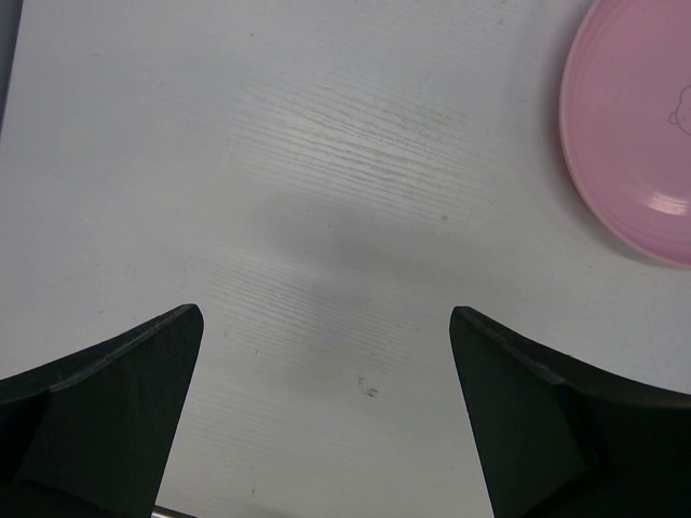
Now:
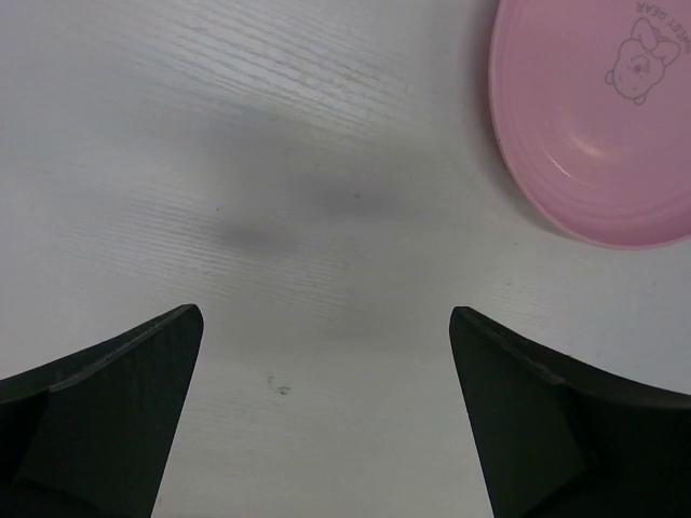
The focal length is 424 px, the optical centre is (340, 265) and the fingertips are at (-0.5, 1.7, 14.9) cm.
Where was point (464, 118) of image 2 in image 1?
[540, 155]
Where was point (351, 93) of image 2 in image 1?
[442, 134]
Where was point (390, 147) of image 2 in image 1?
[474, 178]
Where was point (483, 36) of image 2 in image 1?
[553, 89]
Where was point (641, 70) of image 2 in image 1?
out of view
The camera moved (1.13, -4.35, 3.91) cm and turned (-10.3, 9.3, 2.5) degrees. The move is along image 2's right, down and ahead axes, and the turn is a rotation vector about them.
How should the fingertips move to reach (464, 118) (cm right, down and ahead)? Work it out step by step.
Match in image 1: (540, 155)
Lens distortion: small
With the camera's turn undone = (540, 155) rotated by (10.3, -9.3, -2.5) degrees = (465, 71)
Parallax in y = 71 - 118 = -47 px
Pixels from centre = 71 - 265 = -194 px
Depth = (focal length * move down - pixels from centre * move ahead) / parallax = (424 * (-4.35) - (-194) * 3.91) / (-47) = (-1844.4 - (-758.54)) / (-47) = -1085.86 / (-47) = 23.1 cm
Right of the camera = (x - centre x) * depth / focal length = (464 - 340) * 23.1 / 424 = 6.8 cm
Down from the camera = (y - centre y) * depth / focal length = (118 - 265) * 23.1 / 424 = -8.0 cm
Offset = (right, down, depth) - fingertips = (6.8, -8.0, 23.1) - (-0.5, 1.7, 14.9) = (7.3, -9.7, 8.2) cm
Between the fingers? no
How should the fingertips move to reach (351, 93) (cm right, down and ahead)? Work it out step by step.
Match in image 1: (442, 134)
Lens distortion: small
With the camera's turn undone = (442, 134) rotated by (10.3, -9.3, -2.5) degrees = (368, 46)
Parallax in y = 46 - 93 = -47 px
Pixels from centre = 46 - 265 = -219 px
Depth = (focal length * move down - pixels from centre * move ahead) / parallax = (424 * (-4.35) - (-219) * 3.91) / (-47) = (-1844.4 - (-856.29)) / (-47) = -988.11 / (-47) = 21.0 cm
Right of the camera = (x - centre x) * depth / focal length = (351 - 340) * 21.0 / 424 = 0.5 cm
Down from the camera = (y - centre y) * depth / focal length = (93 - 265) * 21.0 / 424 = -8.5 cm
Offset = (right, down, depth) - fingertips = (0.5, -8.5, 21.0) - (-0.5, 1.7, 14.9) = (1.0, -10.2, 6.1) cm
Between the fingers? no
